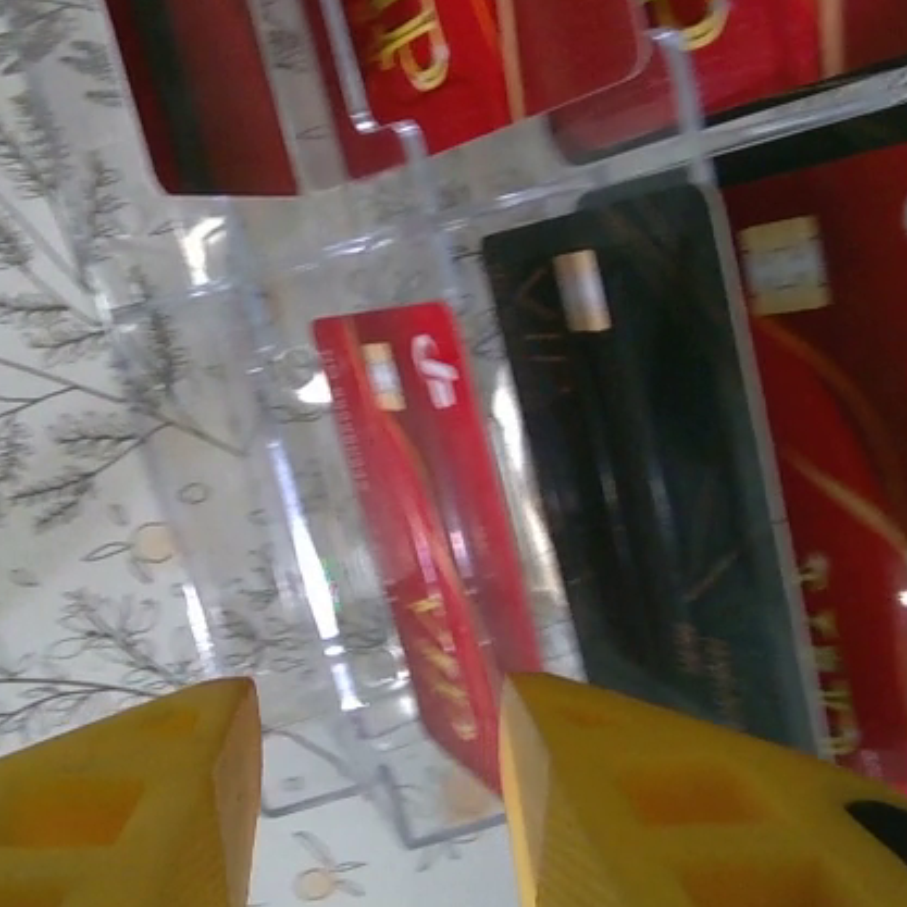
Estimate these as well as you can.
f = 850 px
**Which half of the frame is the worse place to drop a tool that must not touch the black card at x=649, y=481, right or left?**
right

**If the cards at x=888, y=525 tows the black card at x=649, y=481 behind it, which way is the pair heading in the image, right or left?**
right

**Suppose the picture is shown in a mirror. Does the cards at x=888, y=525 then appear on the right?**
no

